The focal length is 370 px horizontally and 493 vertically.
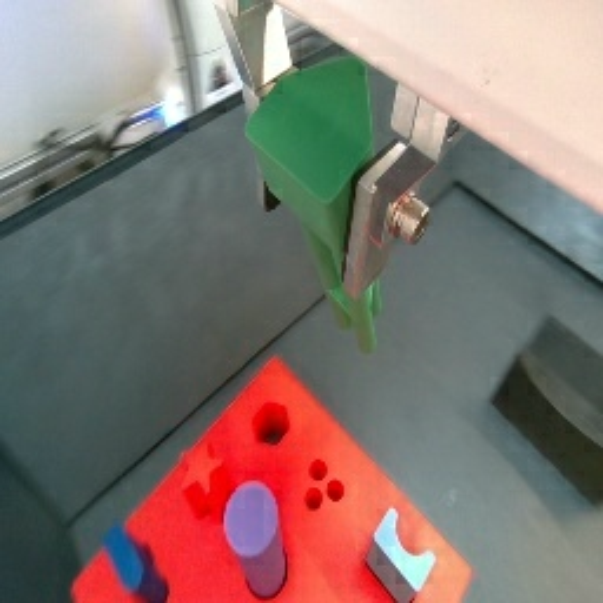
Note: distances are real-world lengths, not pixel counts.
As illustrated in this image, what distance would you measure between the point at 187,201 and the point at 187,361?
135mm

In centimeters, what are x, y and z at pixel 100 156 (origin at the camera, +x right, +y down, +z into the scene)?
(-40.0, -22.7, 75.3)

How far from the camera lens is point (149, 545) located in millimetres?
309

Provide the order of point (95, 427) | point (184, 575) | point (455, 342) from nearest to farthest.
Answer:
point (184, 575) < point (95, 427) < point (455, 342)

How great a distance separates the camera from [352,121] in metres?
0.12

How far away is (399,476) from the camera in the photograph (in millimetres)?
381

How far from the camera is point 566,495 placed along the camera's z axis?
366 millimetres

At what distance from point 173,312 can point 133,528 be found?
0.17 meters

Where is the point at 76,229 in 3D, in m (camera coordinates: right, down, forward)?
(-0.216, -0.055, 0.363)

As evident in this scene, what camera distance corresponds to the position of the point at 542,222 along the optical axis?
52.9cm

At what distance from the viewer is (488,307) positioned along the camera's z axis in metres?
0.48

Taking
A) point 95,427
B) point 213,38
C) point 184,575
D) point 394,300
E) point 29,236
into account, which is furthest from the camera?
point 213,38

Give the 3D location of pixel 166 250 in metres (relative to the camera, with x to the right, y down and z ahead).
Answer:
(-0.140, -0.043, 0.402)

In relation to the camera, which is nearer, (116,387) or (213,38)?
(116,387)

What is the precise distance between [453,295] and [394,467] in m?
0.21

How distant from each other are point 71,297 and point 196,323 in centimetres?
12.5

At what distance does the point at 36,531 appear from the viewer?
32.7cm

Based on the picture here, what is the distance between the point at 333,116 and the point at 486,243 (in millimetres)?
501

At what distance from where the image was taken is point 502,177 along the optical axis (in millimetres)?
562

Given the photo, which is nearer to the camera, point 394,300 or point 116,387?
point 116,387

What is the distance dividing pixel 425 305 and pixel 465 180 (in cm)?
21.1

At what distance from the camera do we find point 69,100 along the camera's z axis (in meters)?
0.76

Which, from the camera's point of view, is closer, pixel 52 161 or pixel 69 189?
pixel 69 189
